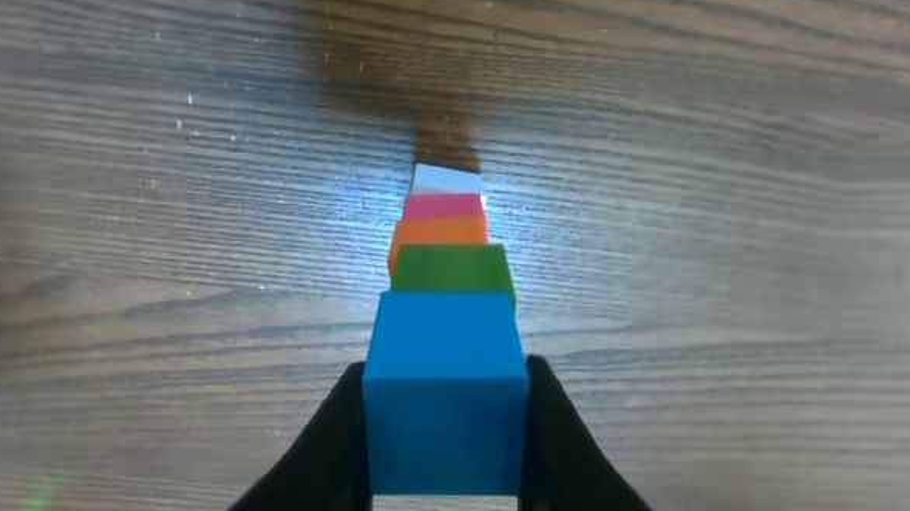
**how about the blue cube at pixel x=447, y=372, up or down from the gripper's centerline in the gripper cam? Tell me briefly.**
Up, as the camera sees it.

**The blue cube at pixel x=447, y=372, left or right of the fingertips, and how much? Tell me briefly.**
Probably 0.002 m to the right.

